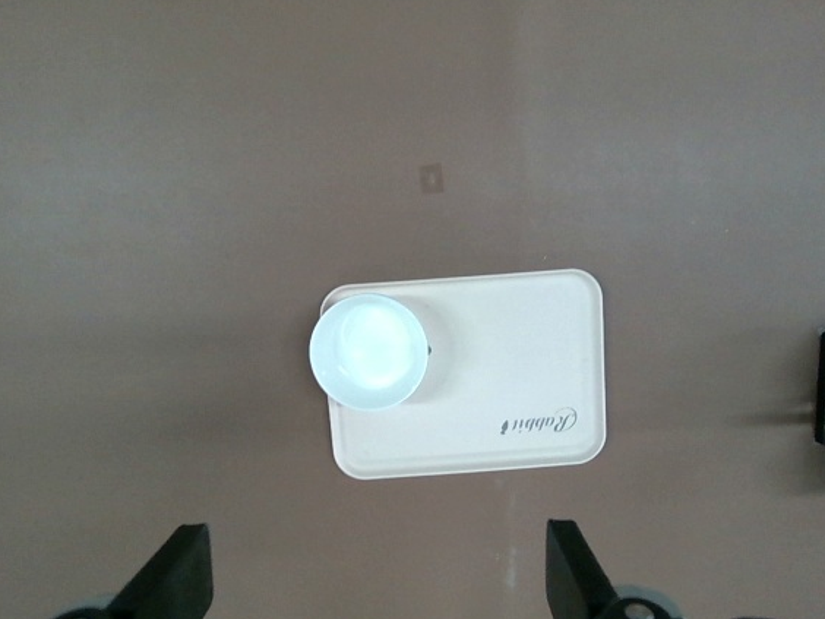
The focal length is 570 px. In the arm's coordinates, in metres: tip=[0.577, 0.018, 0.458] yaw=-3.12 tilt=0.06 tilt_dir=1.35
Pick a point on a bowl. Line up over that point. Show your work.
Bowl: at (369, 347)
Going straight down, the gripper lands at: (413, 317)
Offset right in the image ≈ -0.049 m
Offset up in the image ≈ -0.035 m
Image right, in the arm's axes = (cos(yaw), sin(yaw)) = (cos(-3.12), sin(-3.12)) = (-1.000, -0.022)
Image up, in the arm's axes = (-sin(yaw), cos(yaw)) = (0.022, -1.000)
Move = offset right × image right + offset up × image up = -0.049 × (-1.000, -0.022) + (-0.035) × (0.022, -1.000) = (0.048, 0.036) m
Goal = tip + move = (0.577, 0.018) + (0.048, 0.036) = (0.625, 0.054) m
Length of the move = √(0.048² + 0.036²) = 0.060 m
Lined up before the move (within 0.02 m)? 0.060 ≥ 0.02, so no
